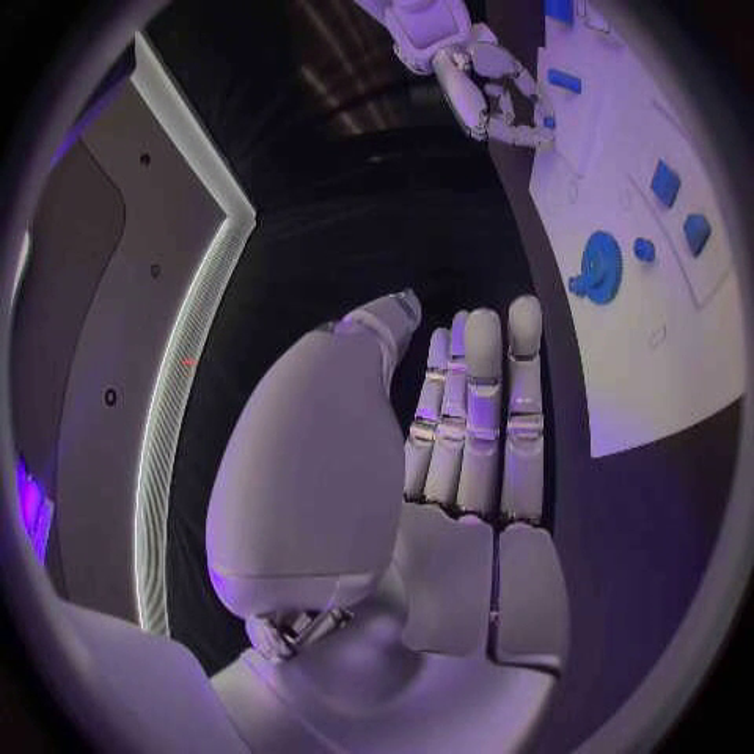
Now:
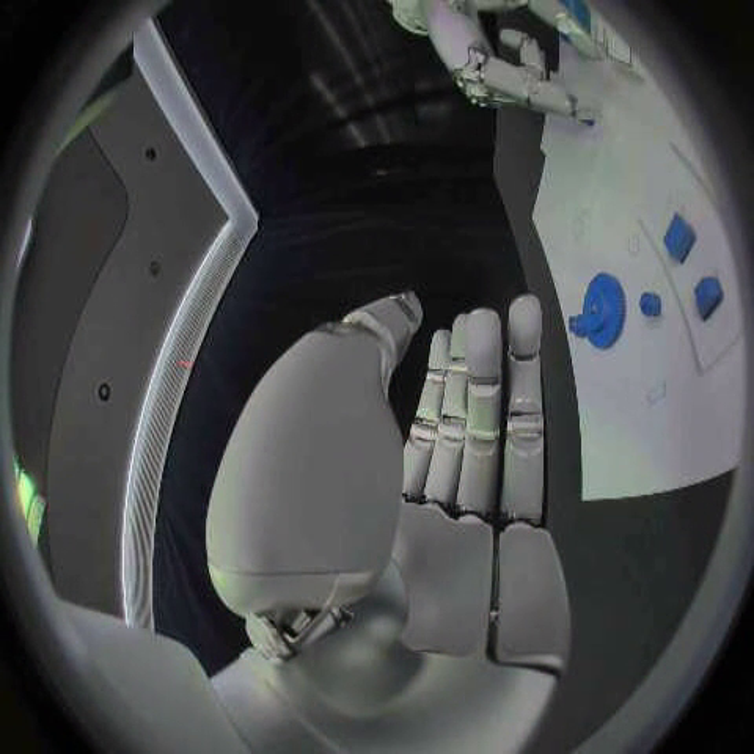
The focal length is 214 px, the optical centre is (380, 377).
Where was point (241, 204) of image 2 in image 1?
[238, 201]
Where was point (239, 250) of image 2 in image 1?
[238, 248]
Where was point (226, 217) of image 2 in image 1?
[224, 215]
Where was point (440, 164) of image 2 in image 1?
[435, 147]
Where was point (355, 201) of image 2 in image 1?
[352, 190]
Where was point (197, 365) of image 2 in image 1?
[201, 364]
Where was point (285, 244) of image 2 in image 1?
[283, 237]
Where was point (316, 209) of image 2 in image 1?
[313, 201]
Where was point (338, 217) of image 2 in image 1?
[336, 207]
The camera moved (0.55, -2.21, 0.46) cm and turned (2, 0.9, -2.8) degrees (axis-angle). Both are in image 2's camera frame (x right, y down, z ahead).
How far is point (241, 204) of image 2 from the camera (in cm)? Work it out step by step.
In image 1: (238, 201)
Lens distortion: too large to triangulate
Depth by eye ≈ 122.0 cm
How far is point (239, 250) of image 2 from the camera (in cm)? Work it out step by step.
In image 1: (238, 248)
Lens distortion: too large to triangulate
Depth by eye ≈ 125.2 cm
